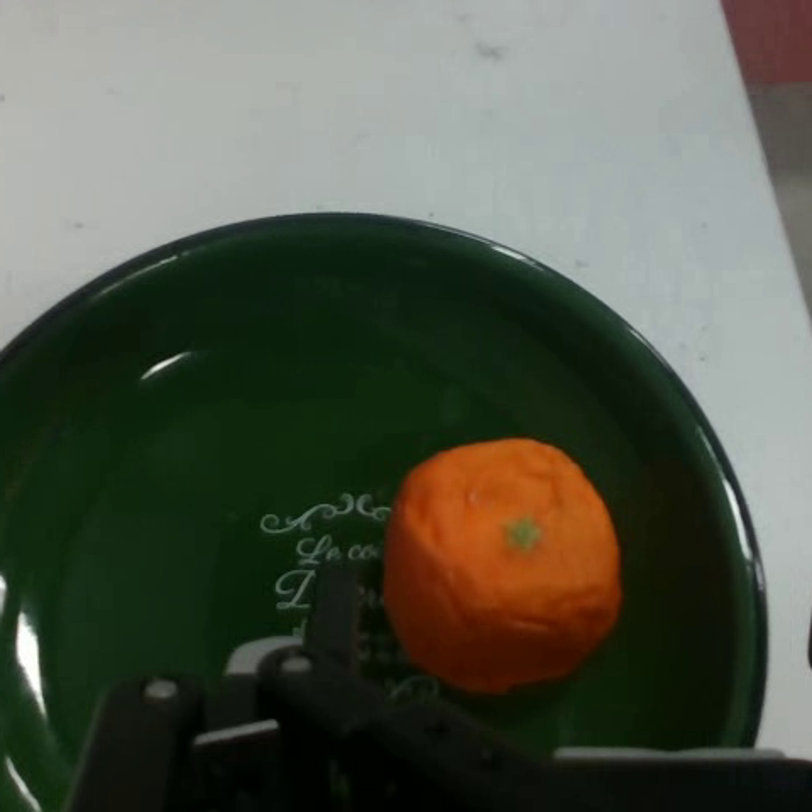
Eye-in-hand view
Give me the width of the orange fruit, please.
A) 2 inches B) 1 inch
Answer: A
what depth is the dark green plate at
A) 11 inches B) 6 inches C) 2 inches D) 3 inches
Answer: A
